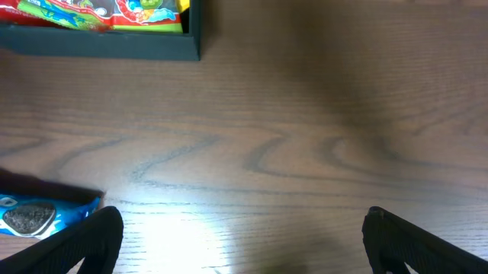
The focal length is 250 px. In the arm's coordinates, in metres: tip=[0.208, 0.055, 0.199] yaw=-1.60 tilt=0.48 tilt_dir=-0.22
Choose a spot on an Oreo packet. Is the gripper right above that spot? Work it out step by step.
Oreo packet: at (36, 216)
Spot straight below the gripper: (225, 171)
Offset right in the picture ~ -0.190 m
Offset up in the picture ~ -0.041 m
Picture right, in the arm's axes = (cos(yaw), sin(yaw)) = (cos(-1.60), sin(-1.60)) = (-0.029, -1.000)
Picture up, in the arm's axes = (-sin(yaw), cos(yaw)) = (1.000, -0.029)
Move = offset right * picture right + offset up * picture up = -0.190 * (-0.029, -1.000) + (-0.041) * (1.000, -0.029) = (-0.035, 0.191) m
New position = tip + move = (0.208, 0.055) + (-0.035, 0.191) = (0.173, 0.246) m
Distance to move = sqrt((-0.035)**2 + 0.191**2) = 0.194 m
Lined up (within 0.02 m)? 0.194 >= 0.02, so no
